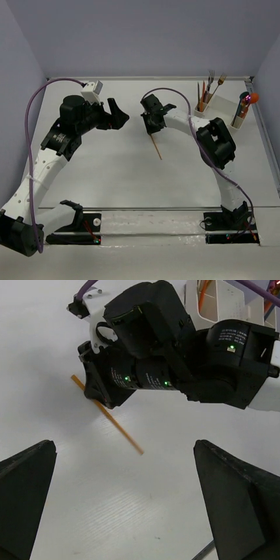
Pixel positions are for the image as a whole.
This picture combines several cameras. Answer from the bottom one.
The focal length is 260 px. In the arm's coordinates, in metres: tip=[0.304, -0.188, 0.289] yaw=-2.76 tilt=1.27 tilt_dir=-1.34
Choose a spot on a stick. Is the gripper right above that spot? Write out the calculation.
Stick: pixel (120, 430)
Where the gripper would land: (49, 483)
Error right in the picture ≈ 0.115 m
Error up in the picture ≈ 0.096 m
Picture right, in the arm's axes = (cos(yaw), sin(yaw)) = (cos(-2.76), sin(-2.76)) = (-0.928, -0.372)
Picture up, in the arm's axes = (-sin(yaw), cos(yaw)) = (0.372, -0.928)
Move = error right · picture right + error up · picture up = 0.115 · (-0.928, -0.372) + 0.096 · (0.372, -0.928) = (-0.071, -0.132) m
Target = tip + move = (0.304, -0.188) + (-0.071, -0.132) = (0.233, -0.320) m
Distance to move = √((-0.071)² + (-0.132)²) = 0.150 m
Lined up (within 0.02 m)? 0.150 ≥ 0.02, so no
